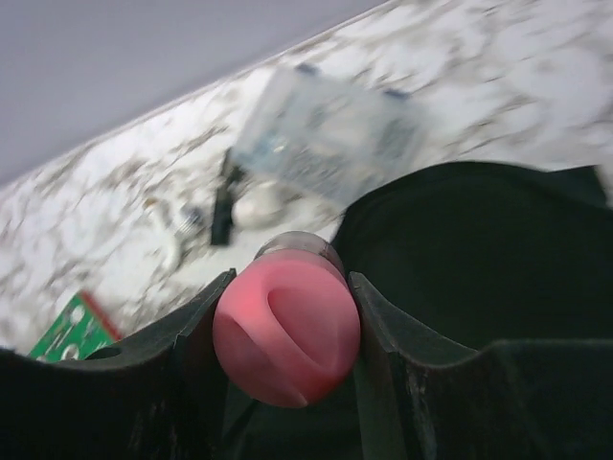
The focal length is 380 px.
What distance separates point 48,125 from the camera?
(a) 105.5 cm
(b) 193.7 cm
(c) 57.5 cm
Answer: c
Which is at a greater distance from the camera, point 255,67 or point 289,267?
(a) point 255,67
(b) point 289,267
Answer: a
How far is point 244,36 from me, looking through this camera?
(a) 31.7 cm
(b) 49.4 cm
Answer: b
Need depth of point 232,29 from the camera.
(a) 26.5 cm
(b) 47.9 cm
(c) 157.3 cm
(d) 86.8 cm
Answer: b
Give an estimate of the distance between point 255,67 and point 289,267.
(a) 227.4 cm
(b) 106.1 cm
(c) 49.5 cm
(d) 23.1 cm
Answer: c
